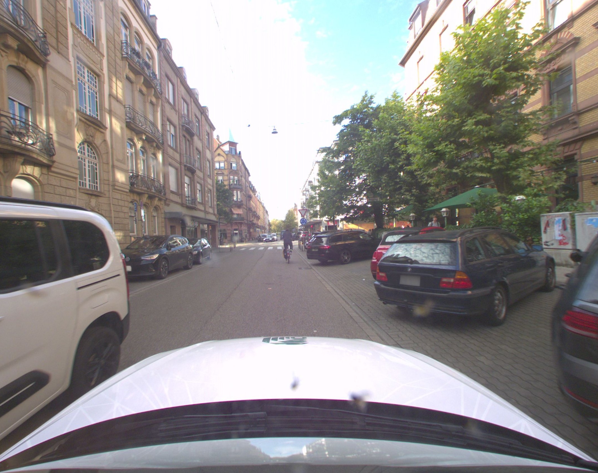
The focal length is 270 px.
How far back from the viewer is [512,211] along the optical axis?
9.07m

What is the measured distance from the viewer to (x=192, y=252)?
12.7m

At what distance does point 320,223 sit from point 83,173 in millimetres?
47263

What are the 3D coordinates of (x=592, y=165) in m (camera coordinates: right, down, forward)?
(10.83, -2.61, 10.87)

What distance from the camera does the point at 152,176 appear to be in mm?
18086

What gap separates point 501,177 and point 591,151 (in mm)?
3187

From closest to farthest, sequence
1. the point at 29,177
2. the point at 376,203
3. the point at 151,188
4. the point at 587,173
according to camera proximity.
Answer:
the point at 29,177, the point at 587,173, the point at 151,188, the point at 376,203

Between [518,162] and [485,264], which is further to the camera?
[518,162]

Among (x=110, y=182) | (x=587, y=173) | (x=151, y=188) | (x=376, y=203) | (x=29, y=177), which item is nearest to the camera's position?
(x=29, y=177)

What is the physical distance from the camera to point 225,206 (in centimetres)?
5599

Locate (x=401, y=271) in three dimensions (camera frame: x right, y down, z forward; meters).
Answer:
(1.62, 0.55, 4.50)

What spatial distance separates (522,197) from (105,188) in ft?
55.8

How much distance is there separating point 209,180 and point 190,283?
2574cm

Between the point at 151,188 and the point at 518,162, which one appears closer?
the point at 518,162

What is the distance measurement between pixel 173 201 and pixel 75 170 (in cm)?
1012

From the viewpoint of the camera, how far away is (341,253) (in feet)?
41.6

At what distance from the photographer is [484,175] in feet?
34.1

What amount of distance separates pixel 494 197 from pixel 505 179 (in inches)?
41.6

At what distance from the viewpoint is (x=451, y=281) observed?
157 inches

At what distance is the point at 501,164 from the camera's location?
10.4 meters

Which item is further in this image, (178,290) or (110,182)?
(110,182)

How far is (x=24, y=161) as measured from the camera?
8.05 m

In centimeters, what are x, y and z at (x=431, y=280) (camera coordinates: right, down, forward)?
(194, 64, 417)
